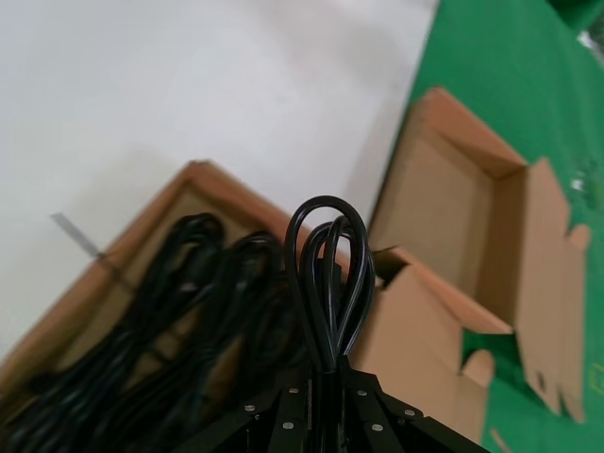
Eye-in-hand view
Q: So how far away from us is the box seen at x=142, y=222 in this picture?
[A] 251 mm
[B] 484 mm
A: A
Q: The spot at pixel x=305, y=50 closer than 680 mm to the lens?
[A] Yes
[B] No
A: A
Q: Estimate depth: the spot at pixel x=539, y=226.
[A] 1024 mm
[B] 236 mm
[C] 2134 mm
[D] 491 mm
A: D
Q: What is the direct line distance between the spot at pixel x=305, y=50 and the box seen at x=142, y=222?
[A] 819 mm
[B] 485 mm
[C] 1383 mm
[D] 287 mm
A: D
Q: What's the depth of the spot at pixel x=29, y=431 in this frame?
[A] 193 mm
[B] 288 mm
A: A
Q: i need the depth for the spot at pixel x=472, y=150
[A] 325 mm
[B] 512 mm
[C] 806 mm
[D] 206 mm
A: B
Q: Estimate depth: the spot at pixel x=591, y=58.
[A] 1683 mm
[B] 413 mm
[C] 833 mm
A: C
